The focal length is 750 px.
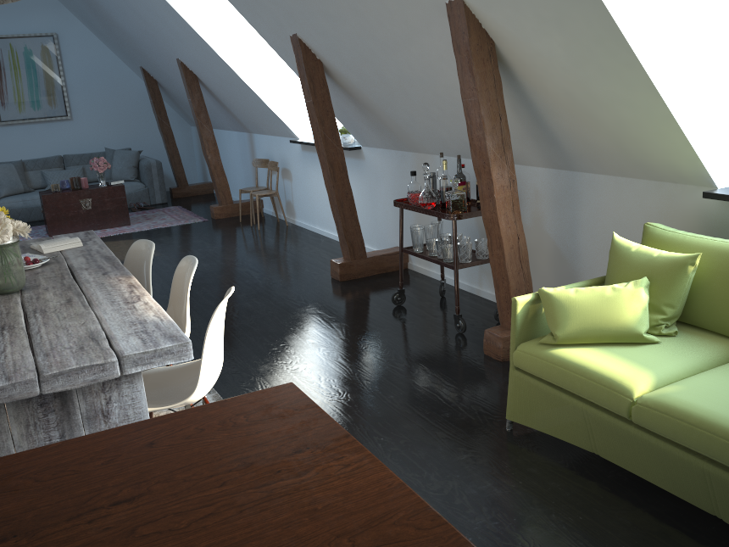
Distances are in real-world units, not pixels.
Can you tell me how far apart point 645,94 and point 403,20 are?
149 centimetres

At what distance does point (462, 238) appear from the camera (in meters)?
4.77

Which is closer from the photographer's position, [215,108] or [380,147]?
[380,147]

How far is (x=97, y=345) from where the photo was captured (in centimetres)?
243

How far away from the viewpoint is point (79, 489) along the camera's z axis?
4.22 ft

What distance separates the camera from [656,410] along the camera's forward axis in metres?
2.53

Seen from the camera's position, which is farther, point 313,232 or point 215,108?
point 215,108

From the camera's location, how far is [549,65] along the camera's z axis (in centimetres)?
349

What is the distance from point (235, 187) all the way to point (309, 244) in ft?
10.8

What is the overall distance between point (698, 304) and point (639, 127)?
2.86 ft

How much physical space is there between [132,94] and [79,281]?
345 inches

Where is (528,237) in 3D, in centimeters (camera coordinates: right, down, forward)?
(102, -23, 467)

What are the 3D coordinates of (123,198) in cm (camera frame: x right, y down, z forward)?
(-286, -89, 896)

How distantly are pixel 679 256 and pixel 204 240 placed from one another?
5677 millimetres

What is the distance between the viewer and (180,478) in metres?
1.30

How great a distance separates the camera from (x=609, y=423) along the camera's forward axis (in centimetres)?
274

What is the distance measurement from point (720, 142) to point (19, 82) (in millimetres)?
9878

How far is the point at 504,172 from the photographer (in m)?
3.83

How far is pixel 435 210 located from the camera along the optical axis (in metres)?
4.66

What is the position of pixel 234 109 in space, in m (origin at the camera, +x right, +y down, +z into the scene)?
(-1.51, -1.89, 8.73)

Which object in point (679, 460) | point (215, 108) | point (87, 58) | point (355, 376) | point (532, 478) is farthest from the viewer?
point (87, 58)

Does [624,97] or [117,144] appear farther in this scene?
[117,144]

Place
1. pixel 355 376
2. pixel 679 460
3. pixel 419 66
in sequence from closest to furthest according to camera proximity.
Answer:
pixel 679 460, pixel 355 376, pixel 419 66
